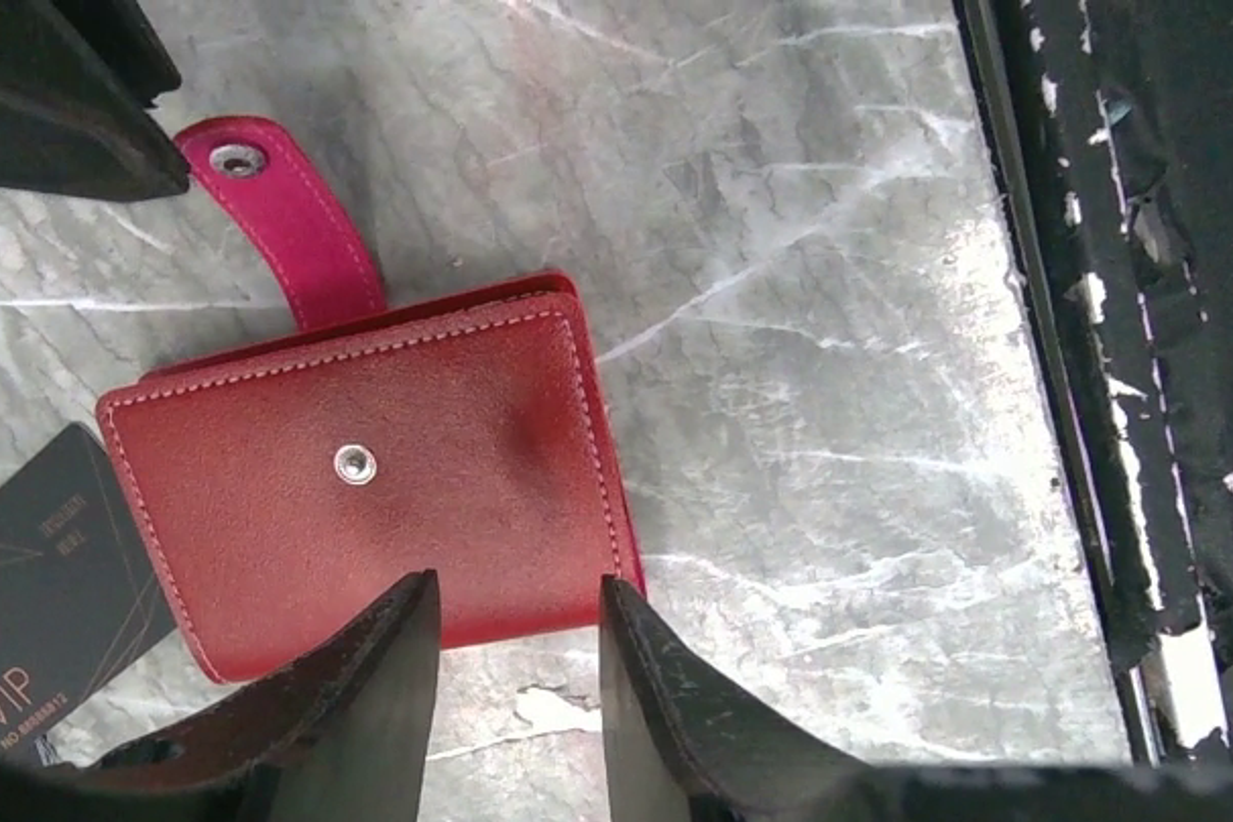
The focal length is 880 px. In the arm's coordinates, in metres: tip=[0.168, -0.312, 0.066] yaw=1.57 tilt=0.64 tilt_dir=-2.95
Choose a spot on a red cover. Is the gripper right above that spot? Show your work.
Red cover: at (450, 385)
Going straight down, the gripper lands at: (549, 533)
Offset right in the picture ≈ -0.020 m
Offset up in the picture ≈ 0.031 m
Picture right, in the arm's axes = (cos(yaw), sin(yaw)) = (cos(1.57), sin(1.57)) = (0.001, 1.000)
Picture up, in the arm's axes = (-sin(yaw), cos(yaw)) = (-1.000, 0.001)
Move = offset right × picture right + offset up × picture up = -0.020 × (0.001, 1.000) + 0.031 × (-1.000, 0.001) = (-0.031, -0.020) m
Goal = tip + move = (0.168, -0.312) + (-0.031, -0.020) = (0.137, -0.332) m
Distance to move = √((-0.031)² + (-0.020)²) = 0.037 m
Lined up (within 0.02 m)? 0.037 ≥ 0.02, so no
